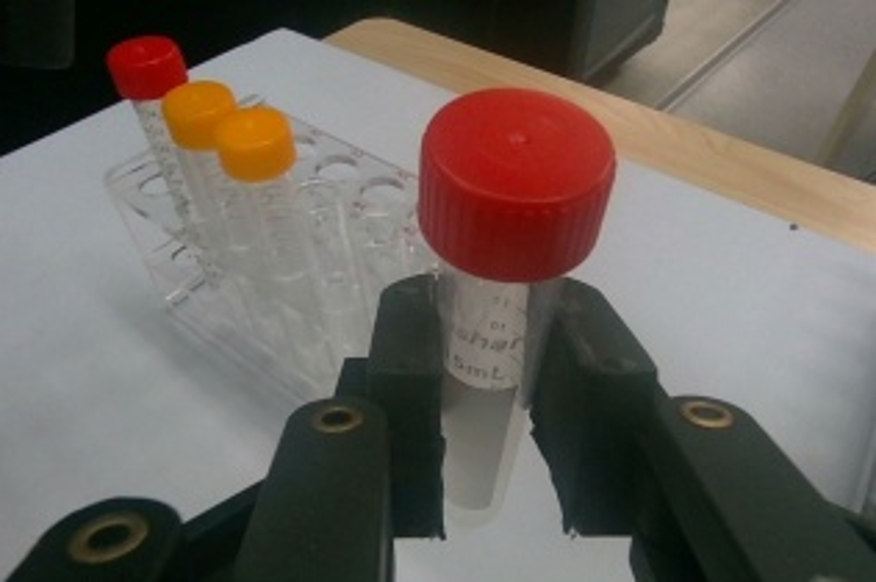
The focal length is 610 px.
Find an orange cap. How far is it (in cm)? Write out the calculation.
Location: (253, 131)
Edges: (219, 153), (288, 136)
Apparent size = sqrt((288 - 219)**2 + (153 - 136)**2) = 71 px
Physical size ~ 1.9 cm
Depth = focal length * physical size / apparent size = 610 * 1.9 / 71 = 16.3 cm
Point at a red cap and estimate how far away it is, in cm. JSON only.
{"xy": [519, 151], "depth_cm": 5.7}
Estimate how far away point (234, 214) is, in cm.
21.4
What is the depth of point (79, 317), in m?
0.281
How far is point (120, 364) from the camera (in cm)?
26.3
